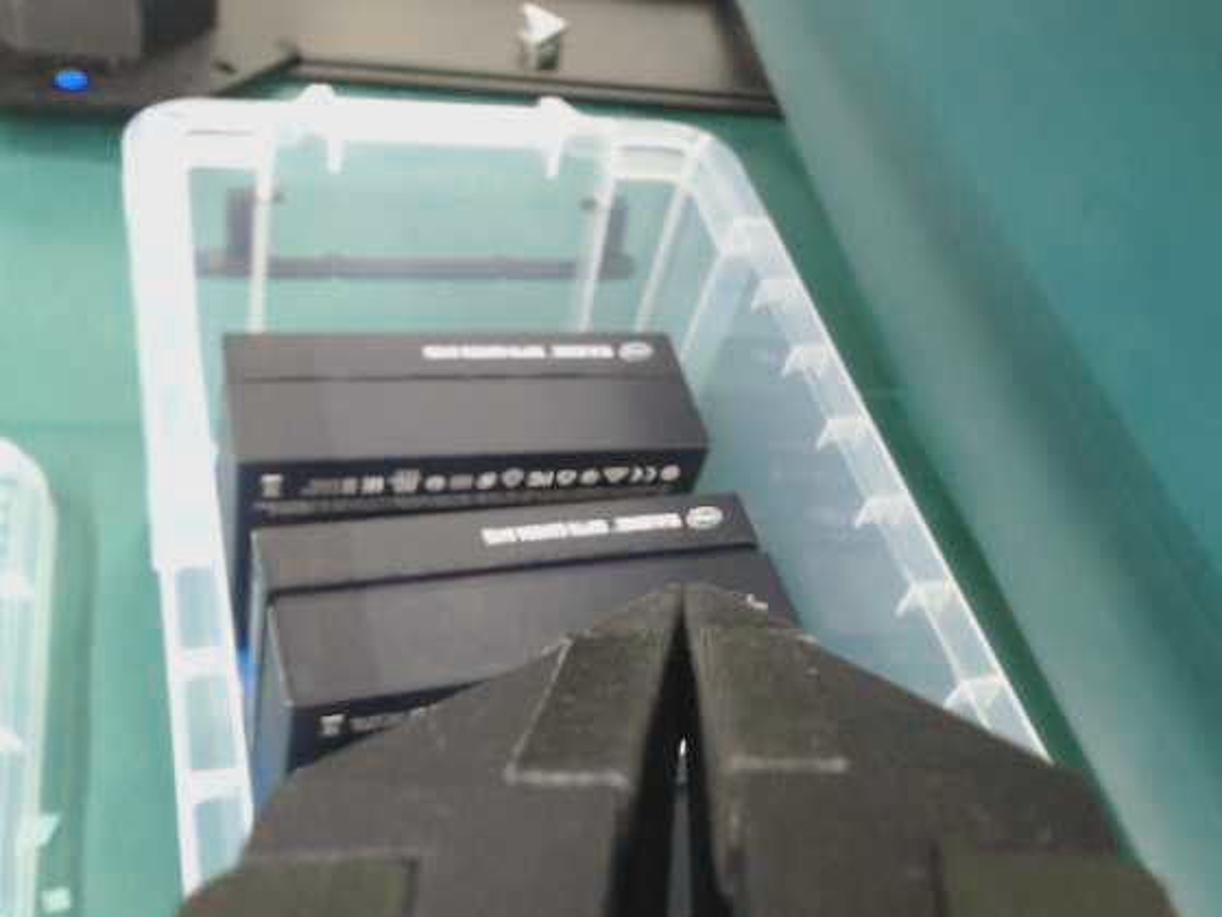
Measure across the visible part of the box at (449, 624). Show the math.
Real span ~ 15.0 cm
Edges: (256, 689), (746, 526)
Span in pixels = sqrt((746 - 256)**2 + (689 - 526)**2) = 516 px
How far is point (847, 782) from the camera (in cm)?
8.8
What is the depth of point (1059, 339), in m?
0.619
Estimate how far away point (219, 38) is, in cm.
71.4
